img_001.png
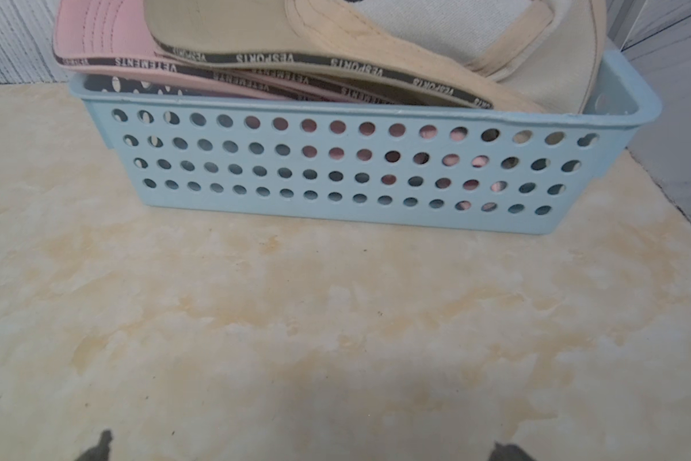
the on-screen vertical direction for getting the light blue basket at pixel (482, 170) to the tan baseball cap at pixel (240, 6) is up
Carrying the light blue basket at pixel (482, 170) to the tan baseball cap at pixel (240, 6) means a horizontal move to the left in the frame.
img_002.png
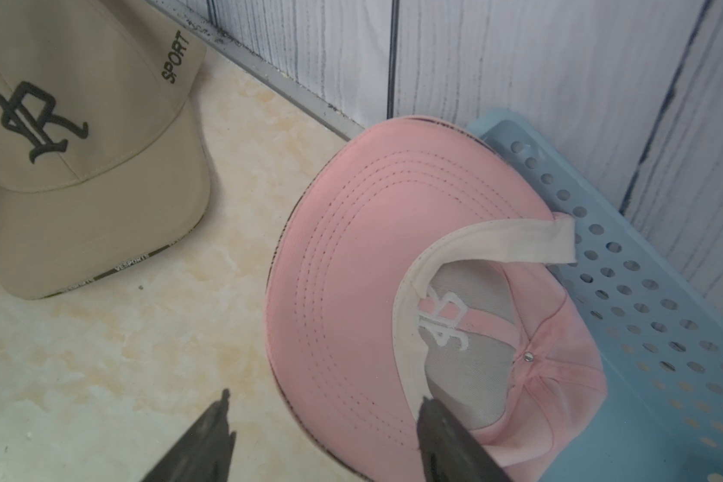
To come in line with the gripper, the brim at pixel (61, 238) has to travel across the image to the right.
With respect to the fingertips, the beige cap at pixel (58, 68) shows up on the left side of the frame.
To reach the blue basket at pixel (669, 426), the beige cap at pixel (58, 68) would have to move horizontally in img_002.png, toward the right.
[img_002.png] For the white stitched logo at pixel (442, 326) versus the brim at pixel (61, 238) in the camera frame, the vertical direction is down.
